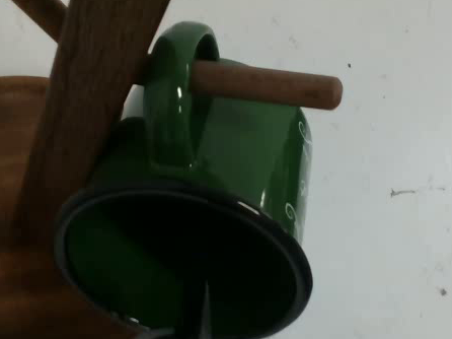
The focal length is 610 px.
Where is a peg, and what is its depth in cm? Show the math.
Pixel: (266, 83)
Edge pixels: (193, 73), (341, 96)
Apparent size = √((341 − 193)² + (96 − 73)²) = 150 px
Physical size ≈ 4.4 cm
Distance from the camera = focal length × physical size / apparent size = 610 × 4.4 / 150 = 17.9 cm
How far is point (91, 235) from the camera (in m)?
0.224
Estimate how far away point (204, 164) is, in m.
0.186
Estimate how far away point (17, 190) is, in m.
0.281
